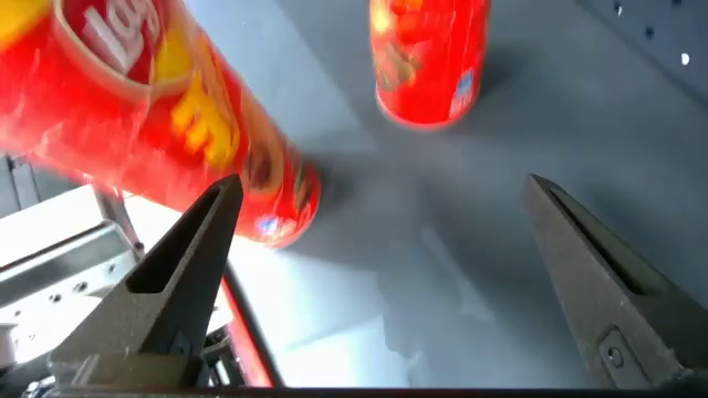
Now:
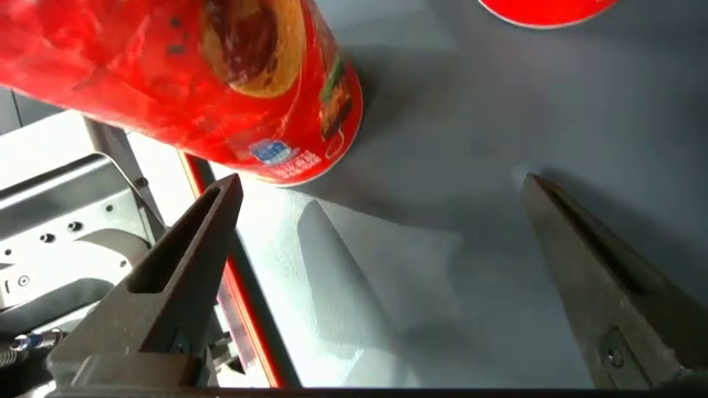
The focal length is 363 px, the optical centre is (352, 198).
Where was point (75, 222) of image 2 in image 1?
[82, 282]
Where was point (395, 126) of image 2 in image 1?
[349, 203]
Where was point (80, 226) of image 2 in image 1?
[85, 285]
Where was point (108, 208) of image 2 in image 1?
[112, 267]
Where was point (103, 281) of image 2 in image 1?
hidden
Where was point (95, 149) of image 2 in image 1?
[104, 218]
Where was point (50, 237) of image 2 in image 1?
[58, 296]
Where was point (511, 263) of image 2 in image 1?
[427, 292]
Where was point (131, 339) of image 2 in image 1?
on the gripper
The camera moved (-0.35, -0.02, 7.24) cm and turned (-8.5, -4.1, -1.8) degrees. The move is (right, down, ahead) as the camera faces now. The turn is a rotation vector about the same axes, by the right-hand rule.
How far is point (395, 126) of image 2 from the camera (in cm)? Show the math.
In image 1: (349, 203)
Lens distortion: small
Without the rotation = (349, 203) rotated by (8.5, 4.1, 1.8) degrees = (376, 149)
Parallax in y = 149 − 126 = 23 px
Pixels from centre = 149 − 198 = -49 px
Depth = (focal length × move down − pixels from centre × move ahead) / parallax = (363 × (-0.02) − (-49) × 7.24) / 23 = (-7.26 − (-354.76)) / 23 = 347.5 / 23 = 15.1 cm
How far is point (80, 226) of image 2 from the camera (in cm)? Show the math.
In image 1: (85, 285)
Lens distortion: small
Without the rotation = (85, 285) rotated by (8.5, 4.1, 1.8) degrees = (127, 219)
Parallax in x = 127 − 80 = 47 px
Pixels from centre = 127 − 352 = -225 px
Depth = (focal length × move right − pixels from centre × move ahead) / parallax = (363 × (-0.35) − (-225) × 7.24) / 47 = (-127.05 − (-1629)) / 47 = 1501.95 / 47 = 32.0 cm
